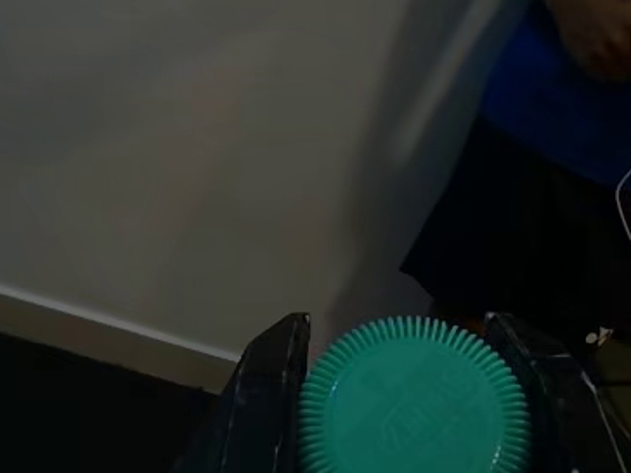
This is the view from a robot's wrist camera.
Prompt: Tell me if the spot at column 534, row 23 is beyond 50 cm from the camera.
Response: yes

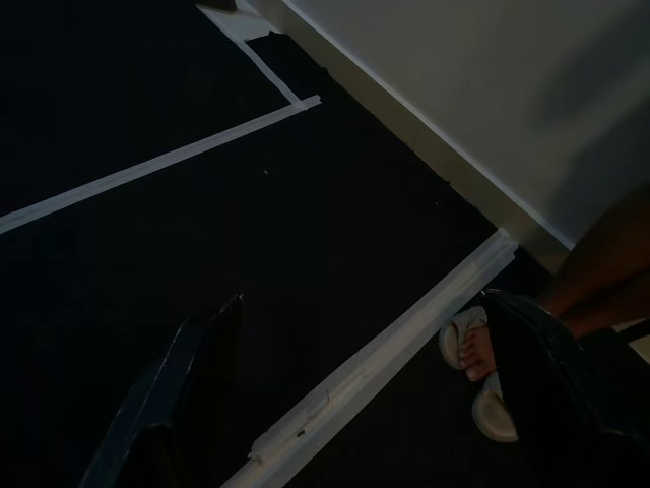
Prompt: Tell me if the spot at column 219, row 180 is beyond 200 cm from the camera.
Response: no

